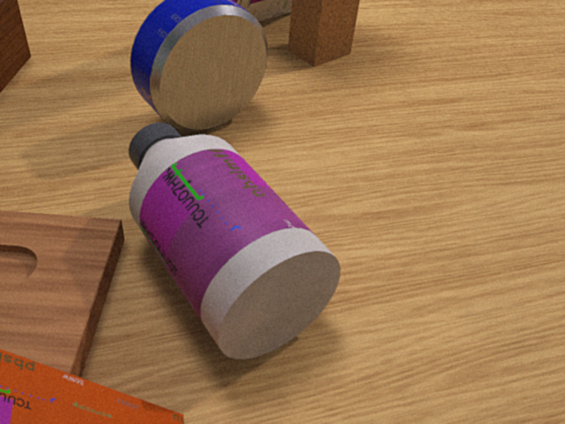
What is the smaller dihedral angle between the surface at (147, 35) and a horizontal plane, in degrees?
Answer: 54 deg
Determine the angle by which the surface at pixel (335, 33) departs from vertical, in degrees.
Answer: 0 deg
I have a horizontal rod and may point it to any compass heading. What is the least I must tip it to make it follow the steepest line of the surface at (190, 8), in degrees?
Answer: 15 deg
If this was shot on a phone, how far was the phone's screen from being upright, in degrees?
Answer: 43 deg
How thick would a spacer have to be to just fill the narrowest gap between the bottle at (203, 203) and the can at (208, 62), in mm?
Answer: 33 millimeters
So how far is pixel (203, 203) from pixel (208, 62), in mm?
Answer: 133 millimeters
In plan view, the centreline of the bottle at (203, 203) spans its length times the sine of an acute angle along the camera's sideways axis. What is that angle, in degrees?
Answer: 38 deg
